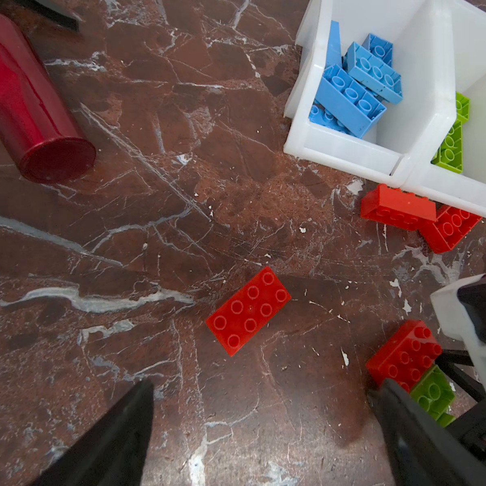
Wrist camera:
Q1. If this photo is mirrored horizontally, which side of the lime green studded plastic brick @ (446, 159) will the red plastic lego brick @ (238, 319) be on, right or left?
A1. right

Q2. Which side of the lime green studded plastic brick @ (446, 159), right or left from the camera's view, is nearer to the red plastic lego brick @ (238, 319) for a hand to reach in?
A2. left

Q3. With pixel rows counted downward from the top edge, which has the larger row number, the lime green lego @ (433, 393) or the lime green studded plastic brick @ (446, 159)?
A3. the lime green lego

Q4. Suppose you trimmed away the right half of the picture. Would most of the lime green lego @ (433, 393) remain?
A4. no

